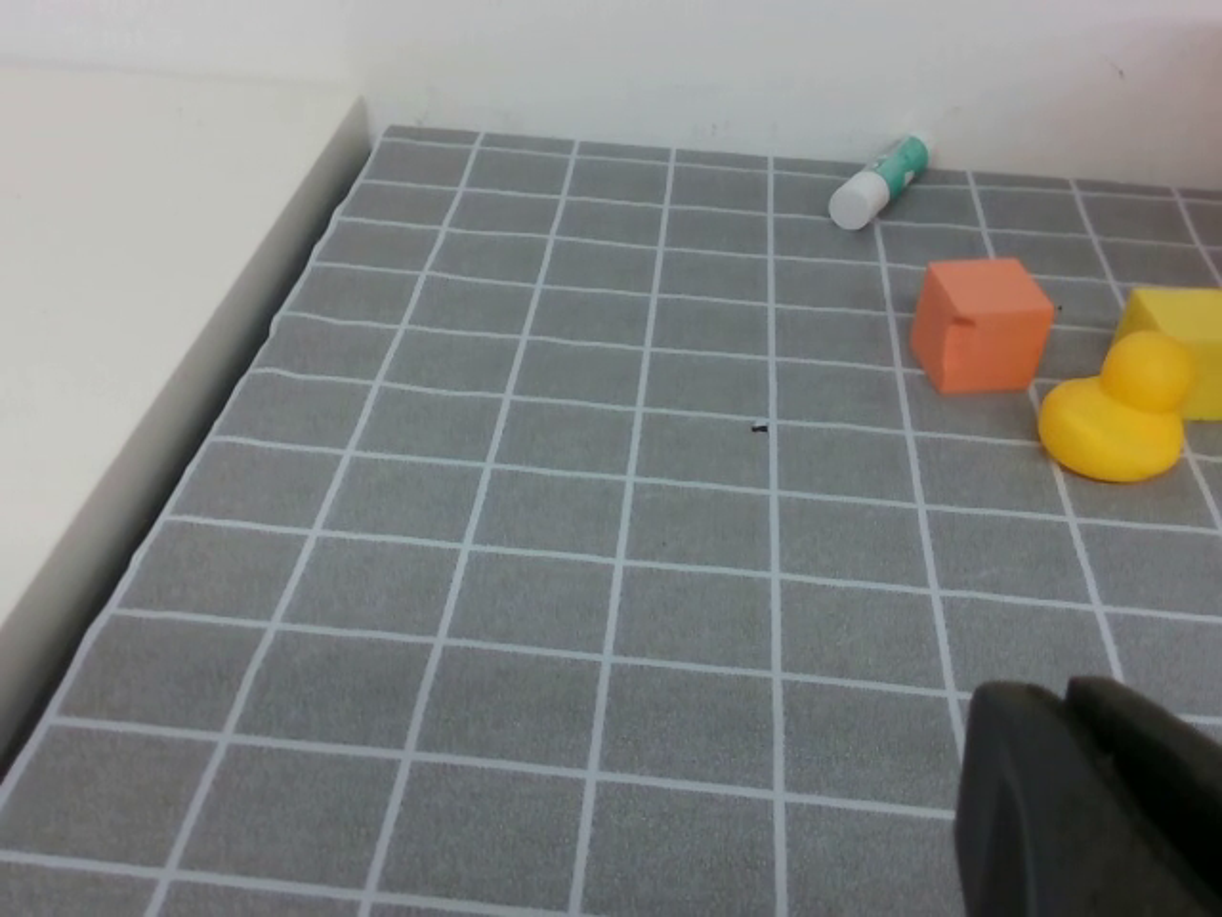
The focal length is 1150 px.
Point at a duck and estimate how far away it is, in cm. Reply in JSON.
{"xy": [1110, 425], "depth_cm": 39.4}
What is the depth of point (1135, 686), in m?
0.336
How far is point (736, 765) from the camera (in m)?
0.312
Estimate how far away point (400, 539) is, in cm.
37.5
